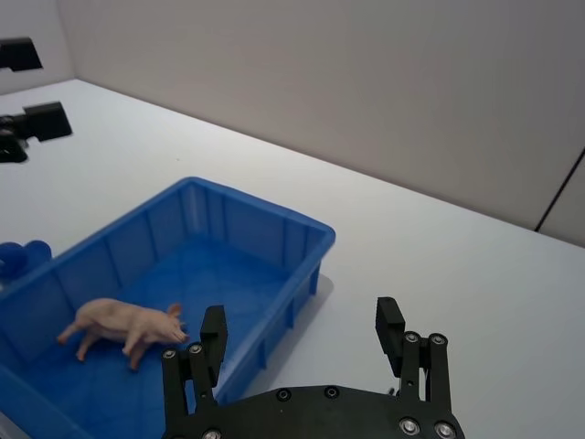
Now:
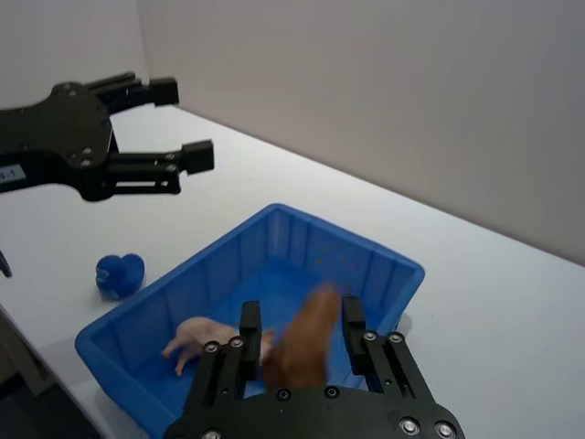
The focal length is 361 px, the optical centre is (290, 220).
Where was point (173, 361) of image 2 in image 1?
[73, 346]
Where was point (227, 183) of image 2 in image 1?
[152, 163]
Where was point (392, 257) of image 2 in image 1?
[305, 222]
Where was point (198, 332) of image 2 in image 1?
[98, 313]
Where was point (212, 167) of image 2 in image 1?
[70, 133]
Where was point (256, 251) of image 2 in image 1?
[172, 227]
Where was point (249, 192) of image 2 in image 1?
[176, 170]
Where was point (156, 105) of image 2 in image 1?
[15, 70]
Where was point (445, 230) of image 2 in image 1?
[374, 195]
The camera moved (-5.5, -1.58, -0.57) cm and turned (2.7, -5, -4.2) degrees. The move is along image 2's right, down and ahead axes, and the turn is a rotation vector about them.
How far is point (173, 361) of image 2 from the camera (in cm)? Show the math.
Match in image 1: (73, 346)
Lens distortion: small
With the camera's turn undone = (73, 346) rotated by (-2.7, 5, 4.2) degrees = (102, 344)
Shift in x = 102 − 173 = -71 px
Pixels from centre = 102 − 290 = -188 px
Depth = (focal length × move right − pixels from centre × move ahead) / shift = (361 × (-5.5) − (-188) × (-0.57)) / (-71) = (-1985.5 − 107.16) / (-71) = -2092.66 / (-71) = 29.5 cm
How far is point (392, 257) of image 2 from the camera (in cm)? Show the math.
Match in image 1: (305, 222)
Lens distortion: small
With the camera's turn undone = (305, 222) rotated by (-2.7, 5, 4.2) degrees = (336, 241)
Shift in x = 336 − 392 = -56 px
Pixels from centre = 336 − 290 = 46 px
Depth = (focal length × move right − pixels from centre × move ahead) / shift = (361 × (-5.5) − 46 × (-0.57)) / (-56) = (-1985.5 − (-26.22)) / (-56) = -1959.28 / (-56) = 35.0 cm
